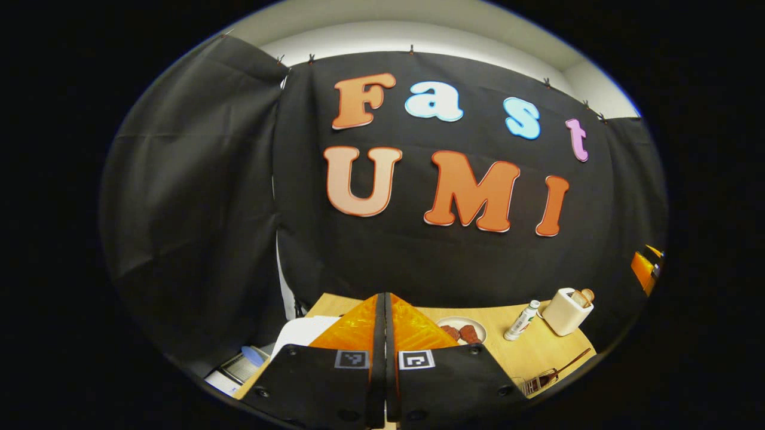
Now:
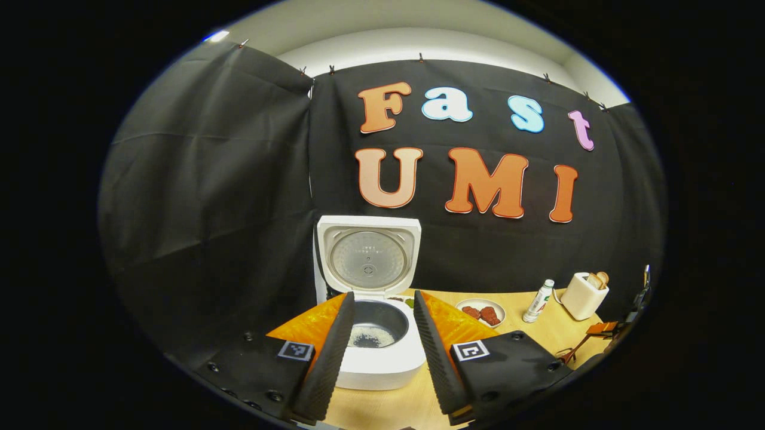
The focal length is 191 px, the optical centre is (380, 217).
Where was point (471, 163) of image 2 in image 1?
[457, 169]
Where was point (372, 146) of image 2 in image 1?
[344, 143]
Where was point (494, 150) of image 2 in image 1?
[484, 156]
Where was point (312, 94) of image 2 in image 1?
[285, 84]
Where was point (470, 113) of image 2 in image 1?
[460, 112]
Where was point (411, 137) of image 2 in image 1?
[390, 136]
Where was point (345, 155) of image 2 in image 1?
[314, 154]
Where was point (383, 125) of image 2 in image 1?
[359, 121]
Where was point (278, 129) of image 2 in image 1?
[241, 123]
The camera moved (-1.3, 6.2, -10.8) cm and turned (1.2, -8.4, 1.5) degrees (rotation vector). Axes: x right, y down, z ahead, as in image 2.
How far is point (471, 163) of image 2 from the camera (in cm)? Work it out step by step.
In image 1: (457, 169)
Lens distortion: too large to triangulate
Estimated depth ≈ 71.2 cm
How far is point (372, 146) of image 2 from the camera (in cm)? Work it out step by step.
In image 1: (344, 143)
Lens distortion: too large to triangulate
Estimated depth ≈ 88.6 cm
